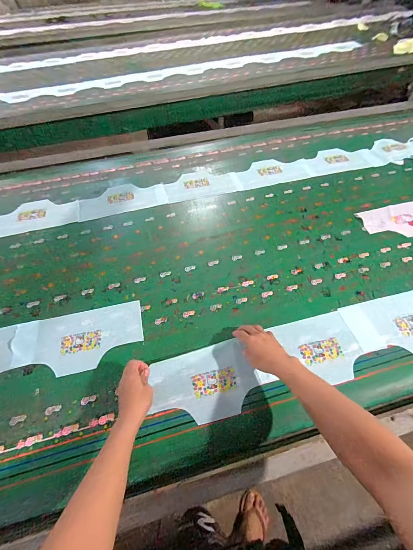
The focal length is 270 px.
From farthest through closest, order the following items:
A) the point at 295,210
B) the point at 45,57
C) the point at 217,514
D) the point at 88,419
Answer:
the point at 45,57
the point at 217,514
the point at 295,210
the point at 88,419

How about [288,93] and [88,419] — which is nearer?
[88,419]

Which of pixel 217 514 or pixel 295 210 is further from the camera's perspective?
pixel 217 514

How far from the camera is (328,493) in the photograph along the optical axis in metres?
1.140

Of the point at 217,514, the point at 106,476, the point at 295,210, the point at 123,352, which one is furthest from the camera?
the point at 217,514

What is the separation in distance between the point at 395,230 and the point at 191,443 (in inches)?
34.94

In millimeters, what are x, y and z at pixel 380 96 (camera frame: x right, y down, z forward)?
(1189, -1220, 1862)

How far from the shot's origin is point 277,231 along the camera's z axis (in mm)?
911

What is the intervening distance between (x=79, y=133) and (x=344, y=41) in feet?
6.205

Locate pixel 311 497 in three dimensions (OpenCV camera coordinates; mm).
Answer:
(441, 931, 1142)

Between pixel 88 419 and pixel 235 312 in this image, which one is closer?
pixel 88 419

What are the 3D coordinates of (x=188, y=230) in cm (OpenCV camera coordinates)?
(-6.2, -15.1, 92.8)

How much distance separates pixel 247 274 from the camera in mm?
811

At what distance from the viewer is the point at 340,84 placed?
1849mm

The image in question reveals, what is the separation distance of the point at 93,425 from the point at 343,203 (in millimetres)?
1014

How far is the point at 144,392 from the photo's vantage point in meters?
0.544

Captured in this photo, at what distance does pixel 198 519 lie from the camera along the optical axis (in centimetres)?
68.2

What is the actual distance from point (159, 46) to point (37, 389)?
2.647m

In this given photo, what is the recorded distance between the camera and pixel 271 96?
1848mm

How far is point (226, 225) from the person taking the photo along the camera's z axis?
3.096 feet

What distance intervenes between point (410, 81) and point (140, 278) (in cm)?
216.9

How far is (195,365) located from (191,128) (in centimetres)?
161.6

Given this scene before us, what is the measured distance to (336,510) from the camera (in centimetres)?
110.5
